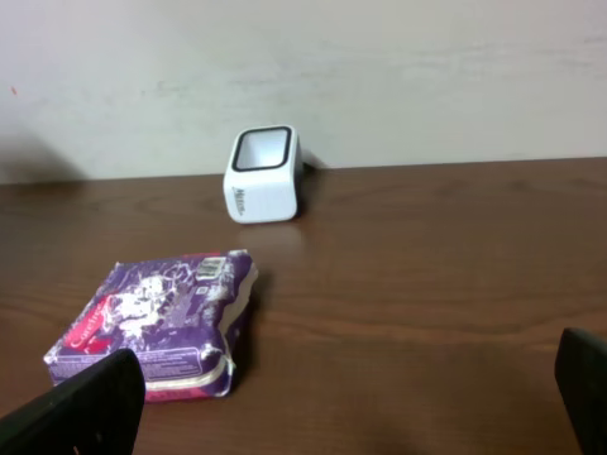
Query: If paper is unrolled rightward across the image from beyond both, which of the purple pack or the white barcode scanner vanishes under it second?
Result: the white barcode scanner
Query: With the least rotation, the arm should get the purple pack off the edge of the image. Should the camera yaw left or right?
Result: right
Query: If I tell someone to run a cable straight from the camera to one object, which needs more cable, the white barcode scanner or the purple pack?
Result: the white barcode scanner
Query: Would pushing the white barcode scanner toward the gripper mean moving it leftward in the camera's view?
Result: no
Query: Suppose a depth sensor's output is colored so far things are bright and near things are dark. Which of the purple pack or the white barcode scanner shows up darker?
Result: the purple pack
